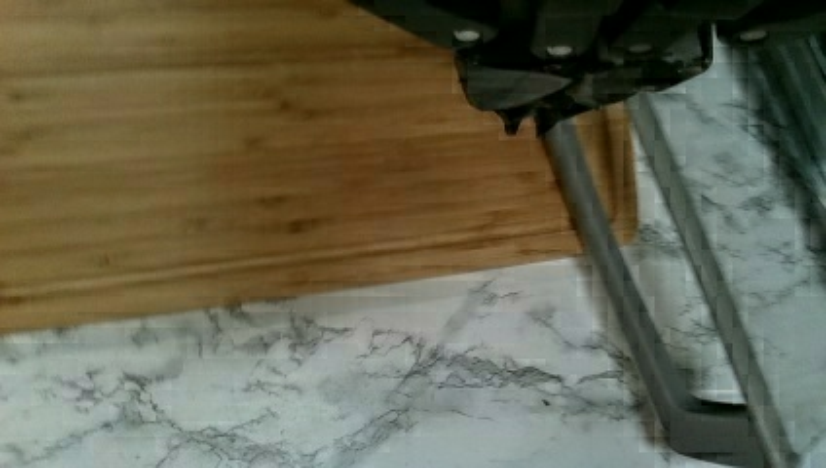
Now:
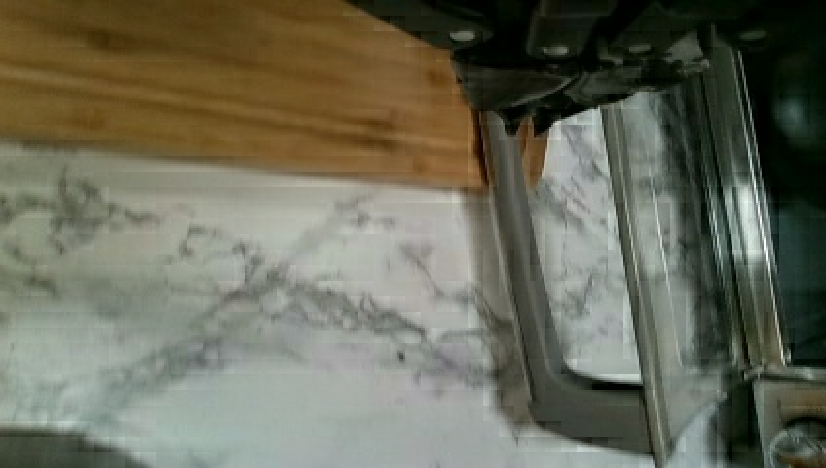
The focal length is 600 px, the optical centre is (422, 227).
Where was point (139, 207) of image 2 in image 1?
[339, 325]
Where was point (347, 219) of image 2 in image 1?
[480, 301]
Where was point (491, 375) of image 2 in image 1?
[633, 409]
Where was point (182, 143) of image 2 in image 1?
[355, 279]
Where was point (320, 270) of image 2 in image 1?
[467, 343]
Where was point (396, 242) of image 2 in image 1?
[523, 311]
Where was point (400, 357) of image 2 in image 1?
[545, 403]
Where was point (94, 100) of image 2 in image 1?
[299, 267]
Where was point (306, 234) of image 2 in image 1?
[452, 320]
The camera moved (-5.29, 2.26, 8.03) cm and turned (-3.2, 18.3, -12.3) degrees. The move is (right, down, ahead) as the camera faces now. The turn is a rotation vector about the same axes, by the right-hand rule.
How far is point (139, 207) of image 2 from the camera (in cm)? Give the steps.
Same point in image 1: (339, 325)
Lens distortion: small
With the camera's turn undone = (339, 325) rotated by (3.2, -18.3, 12.3) degrees = (112, 256)
Disparity in y = 256 - 207 = 49 px
Pixels from centre = 256 - 227 = 29 px
Depth = (focal length × move down - pixels from centre × move ahead) / disparity = (600 × 2.26 - 29 × 8.03) / 49 = (1356 - 232.87) / 49 = 1123.13 / 49 = 22.9 cm
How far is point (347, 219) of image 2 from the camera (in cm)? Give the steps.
Same point in image 1: (480, 301)
Lens distortion: small
With the camera's turn undone = (480, 301) rotated by (3.2, -18.3, 12.3) degrees = (274, 258)
Disparity in x = 274 - 347 = -73 px
Pixels from centre = 274 - 422 = -148 px
Depth = (focal length × move right - pixels from centre × move ahead) / disparity = (600 × (-5.29) - (-148) × 8.03) / (-73) = (-3174 - (-1188.44)) / (-73) = -1985.56 / (-73) = 27.2 cm
